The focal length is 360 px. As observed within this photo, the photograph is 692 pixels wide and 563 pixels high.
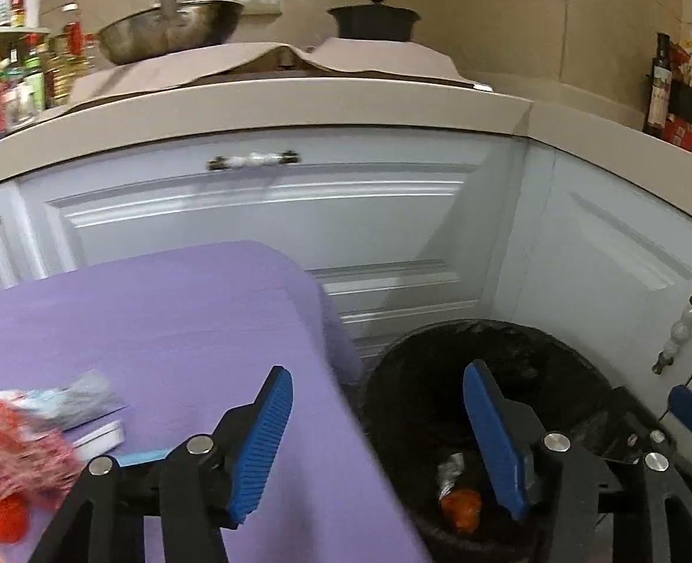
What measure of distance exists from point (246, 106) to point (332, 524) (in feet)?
1.40

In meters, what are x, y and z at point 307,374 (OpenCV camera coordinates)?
(-0.026, 0.063, 0.239)

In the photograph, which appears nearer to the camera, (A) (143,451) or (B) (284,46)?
(A) (143,451)

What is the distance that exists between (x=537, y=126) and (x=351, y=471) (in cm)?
51.7

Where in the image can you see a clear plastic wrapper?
(82, 393)

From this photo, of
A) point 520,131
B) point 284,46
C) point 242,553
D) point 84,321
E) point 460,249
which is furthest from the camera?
point 460,249

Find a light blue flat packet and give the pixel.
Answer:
(142, 458)

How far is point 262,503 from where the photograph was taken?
0.16m

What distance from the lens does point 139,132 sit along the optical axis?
0.38 meters

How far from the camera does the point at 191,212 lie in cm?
47.1

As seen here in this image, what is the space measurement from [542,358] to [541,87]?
0.54m

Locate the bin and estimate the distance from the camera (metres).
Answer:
(426, 407), 0.412 metres

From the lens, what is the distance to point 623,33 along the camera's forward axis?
1.497ft

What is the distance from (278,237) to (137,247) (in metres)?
0.22

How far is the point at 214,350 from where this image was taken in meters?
0.25

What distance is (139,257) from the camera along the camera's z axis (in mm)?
368

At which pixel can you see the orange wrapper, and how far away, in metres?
(461, 505), 0.334 metres

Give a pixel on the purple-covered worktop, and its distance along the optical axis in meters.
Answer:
(135, 322), 0.274 meters

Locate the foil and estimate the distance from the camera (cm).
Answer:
(450,467), 38.9 cm

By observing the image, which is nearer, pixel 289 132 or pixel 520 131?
pixel 289 132

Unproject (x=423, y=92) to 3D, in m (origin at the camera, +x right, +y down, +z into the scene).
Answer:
(0.098, -0.249, 0.423)

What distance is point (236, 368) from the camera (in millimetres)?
239

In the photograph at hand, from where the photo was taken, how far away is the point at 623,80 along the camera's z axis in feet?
1.70
